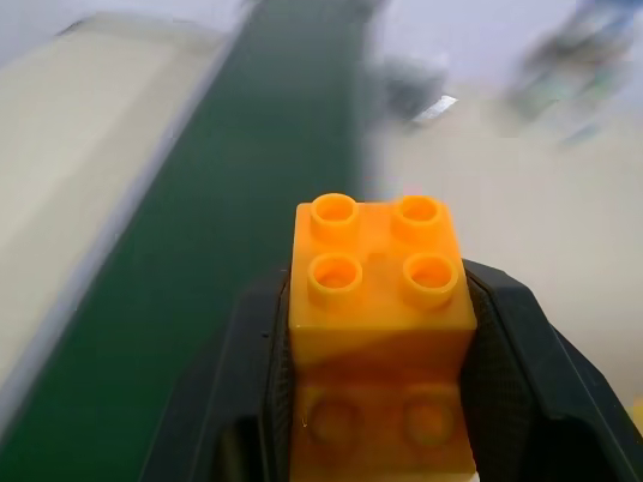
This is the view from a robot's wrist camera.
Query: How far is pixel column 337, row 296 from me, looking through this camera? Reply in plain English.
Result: The depth is 2.9 inches.
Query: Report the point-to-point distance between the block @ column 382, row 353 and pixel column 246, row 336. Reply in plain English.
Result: roughly 0.9 inches
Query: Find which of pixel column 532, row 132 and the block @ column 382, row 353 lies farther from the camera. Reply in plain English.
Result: My answer is pixel column 532, row 132.
